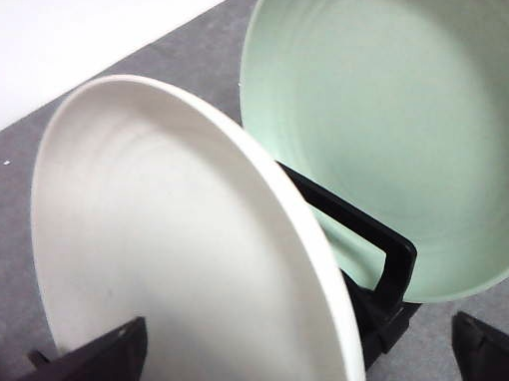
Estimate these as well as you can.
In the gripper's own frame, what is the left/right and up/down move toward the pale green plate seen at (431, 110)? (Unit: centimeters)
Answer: 6.7 centimeters right, then 5.2 centimeters up
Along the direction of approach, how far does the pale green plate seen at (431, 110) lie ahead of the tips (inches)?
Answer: about 5.0 inches
